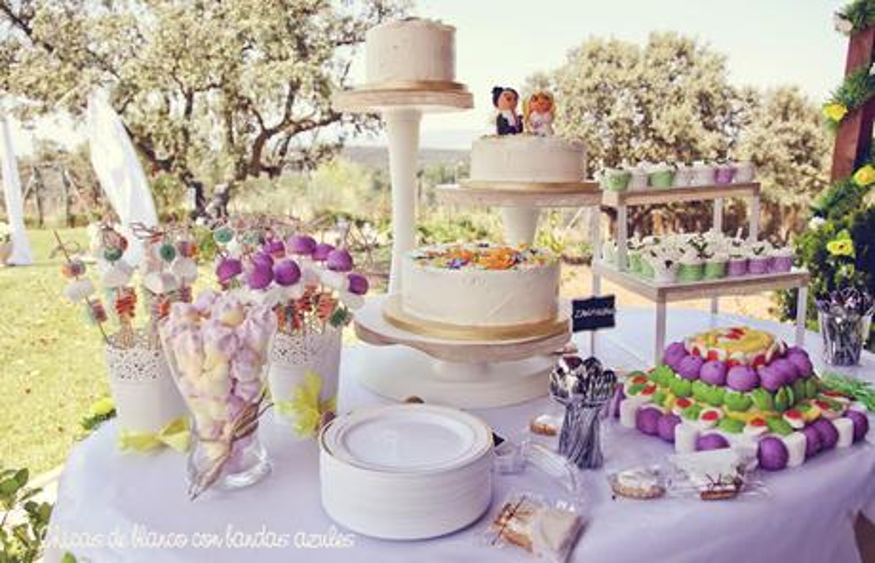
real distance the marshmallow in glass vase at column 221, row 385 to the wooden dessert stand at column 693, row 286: 1.04 metres
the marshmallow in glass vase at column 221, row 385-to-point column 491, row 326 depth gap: 0.42 metres
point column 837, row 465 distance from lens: 1.70 metres
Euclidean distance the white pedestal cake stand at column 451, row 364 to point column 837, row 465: 0.65 metres
